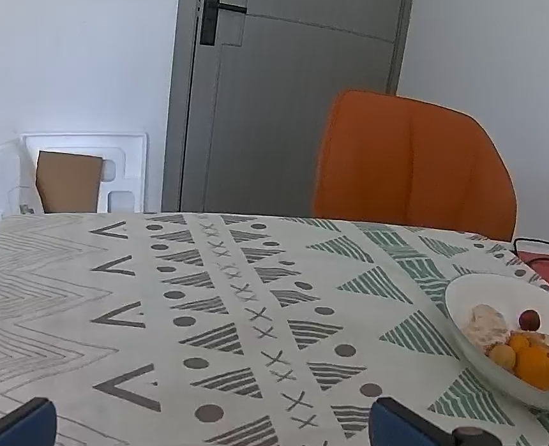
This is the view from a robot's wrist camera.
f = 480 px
Query: Kindly provide the distance between the spot at 466,111 and the spot at 516,97. Use metres. Roughly is fine.
Result: It's about 0.2 meters.
Query: From the camera's point of view, which is nearer: the spot at 66,245 or the spot at 516,97?
Result: It looks like the spot at 66,245 is nearer.
Query: If you stretched a string from the spot at 539,122 straight to the spot at 251,28, how long would it be? Use metres. Roughly is fine.
Result: It comes to 1.0 meters.
